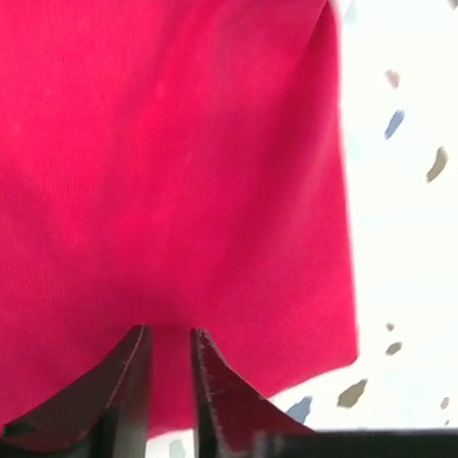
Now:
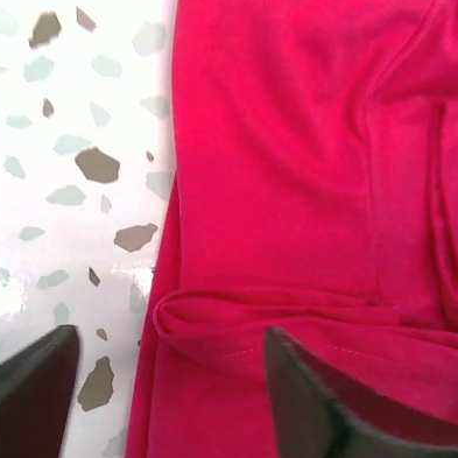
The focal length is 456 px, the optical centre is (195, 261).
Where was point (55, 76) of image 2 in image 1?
out of view
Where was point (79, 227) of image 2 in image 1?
out of view
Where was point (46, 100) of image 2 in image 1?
out of view
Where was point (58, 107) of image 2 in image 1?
out of view
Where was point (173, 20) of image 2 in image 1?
out of view
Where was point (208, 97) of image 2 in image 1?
out of view
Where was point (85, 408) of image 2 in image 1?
out of view
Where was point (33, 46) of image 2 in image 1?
out of view
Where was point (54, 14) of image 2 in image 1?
out of view
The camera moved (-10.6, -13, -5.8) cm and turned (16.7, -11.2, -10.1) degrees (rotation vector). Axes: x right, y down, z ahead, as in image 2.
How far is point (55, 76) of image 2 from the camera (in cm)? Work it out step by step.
In image 1: out of view, so can't triangulate
Estimated depth ≈ 21.5 cm
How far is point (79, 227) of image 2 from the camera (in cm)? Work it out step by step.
In image 1: out of view, so can't triangulate
Estimated depth ≈ 21.1 cm
